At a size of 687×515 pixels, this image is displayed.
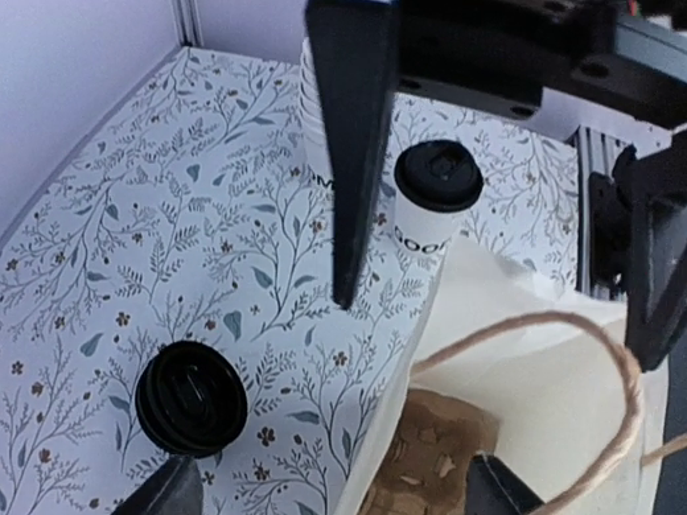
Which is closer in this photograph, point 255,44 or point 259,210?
point 259,210

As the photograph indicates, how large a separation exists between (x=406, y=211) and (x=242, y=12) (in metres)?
0.53

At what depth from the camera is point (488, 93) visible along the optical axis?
0.427 ft

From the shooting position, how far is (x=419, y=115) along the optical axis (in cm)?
64.4

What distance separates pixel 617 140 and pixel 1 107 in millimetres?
933

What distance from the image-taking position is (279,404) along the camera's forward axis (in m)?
0.41

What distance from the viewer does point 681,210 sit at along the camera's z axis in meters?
0.12

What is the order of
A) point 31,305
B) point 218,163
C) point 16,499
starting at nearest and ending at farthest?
point 16,499 → point 31,305 → point 218,163

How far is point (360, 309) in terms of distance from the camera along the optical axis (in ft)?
1.54

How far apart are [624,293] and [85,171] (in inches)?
29.08

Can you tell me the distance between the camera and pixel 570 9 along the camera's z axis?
0.09 meters

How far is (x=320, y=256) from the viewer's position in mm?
500

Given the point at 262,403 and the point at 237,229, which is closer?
the point at 262,403

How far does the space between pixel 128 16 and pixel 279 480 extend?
694 millimetres

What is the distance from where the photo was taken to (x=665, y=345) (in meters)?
0.11

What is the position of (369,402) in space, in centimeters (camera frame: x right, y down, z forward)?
(2.5, 13.8, 41.4)

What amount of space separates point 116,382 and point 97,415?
0.133ft

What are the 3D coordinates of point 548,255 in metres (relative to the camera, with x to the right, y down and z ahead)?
(0.255, -0.002, 0.520)

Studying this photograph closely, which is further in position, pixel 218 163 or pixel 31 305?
pixel 218 163

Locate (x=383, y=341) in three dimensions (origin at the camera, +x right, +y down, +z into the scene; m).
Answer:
(0.041, 0.085, 0.449)

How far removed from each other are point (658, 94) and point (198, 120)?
618 millimetres

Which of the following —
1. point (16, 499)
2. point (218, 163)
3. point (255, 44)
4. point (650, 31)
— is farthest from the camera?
point (255, 44)

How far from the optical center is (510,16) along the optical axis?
102mm
